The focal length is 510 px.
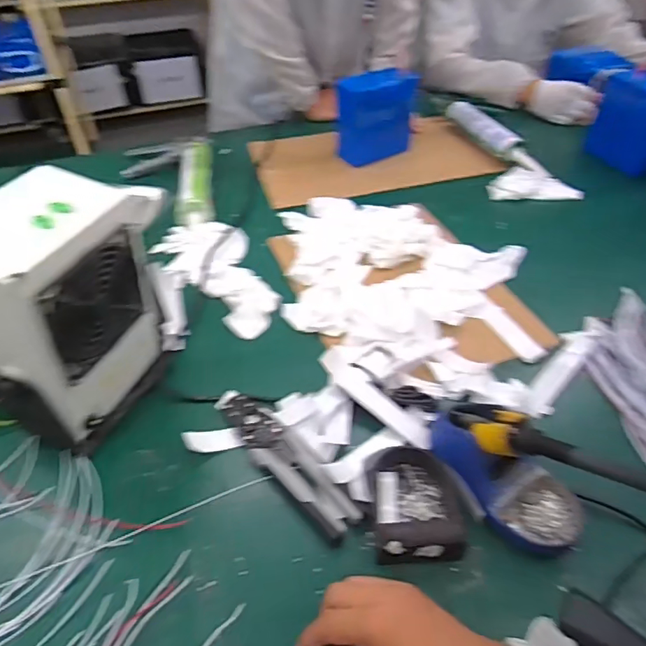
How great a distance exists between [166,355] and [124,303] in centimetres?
12.6

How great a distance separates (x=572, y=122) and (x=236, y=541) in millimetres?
1012

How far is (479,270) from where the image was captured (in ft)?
2.322

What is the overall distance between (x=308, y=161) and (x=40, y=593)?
773mm

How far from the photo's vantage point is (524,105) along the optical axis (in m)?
1.095

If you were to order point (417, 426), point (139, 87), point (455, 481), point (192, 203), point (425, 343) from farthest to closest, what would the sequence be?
point (139, 87), point (192, 203), point (425, 343), point (417, 426), point (455, 481)

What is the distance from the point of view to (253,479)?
1.642 feet

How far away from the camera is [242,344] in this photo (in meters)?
0.643

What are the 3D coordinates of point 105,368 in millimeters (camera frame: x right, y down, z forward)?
(-218, 46, 510)

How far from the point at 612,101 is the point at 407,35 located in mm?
416

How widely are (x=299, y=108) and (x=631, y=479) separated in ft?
3.256

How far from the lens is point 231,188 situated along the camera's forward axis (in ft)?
3.018

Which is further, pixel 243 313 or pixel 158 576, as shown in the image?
pixel 243 313

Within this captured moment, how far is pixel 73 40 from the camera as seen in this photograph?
205.9cm

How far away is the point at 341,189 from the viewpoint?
0.877 metres

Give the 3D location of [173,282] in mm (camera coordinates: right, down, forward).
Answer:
(-214, -57, 723)

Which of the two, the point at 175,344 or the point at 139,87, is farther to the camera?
the point at 139,87

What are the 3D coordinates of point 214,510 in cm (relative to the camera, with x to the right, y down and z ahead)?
(-10.2, 17.7, 47.7)

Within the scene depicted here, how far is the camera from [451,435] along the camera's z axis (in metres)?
0.484

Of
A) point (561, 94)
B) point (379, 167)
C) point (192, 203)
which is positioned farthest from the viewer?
point (561, 94)

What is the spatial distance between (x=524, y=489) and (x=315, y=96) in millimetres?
909

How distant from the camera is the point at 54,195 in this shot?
43.3 centimetres
